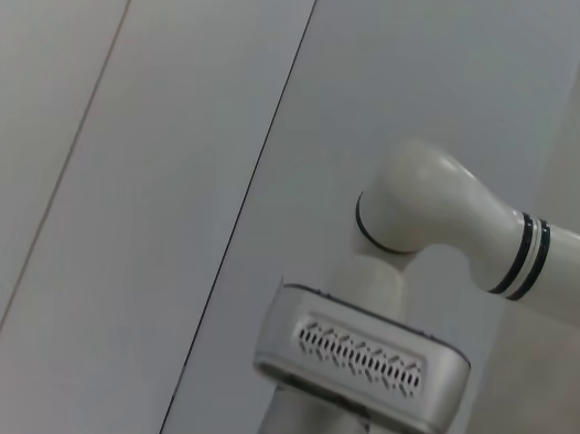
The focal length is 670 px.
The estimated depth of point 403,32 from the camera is 0.96 meters.
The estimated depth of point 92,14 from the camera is 0.58 meters.
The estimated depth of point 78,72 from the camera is 0.59 meters.
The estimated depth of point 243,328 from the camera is 0.93 meters.
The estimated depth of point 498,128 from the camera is 0.91 meters.
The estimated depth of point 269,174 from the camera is 0.96 meters.
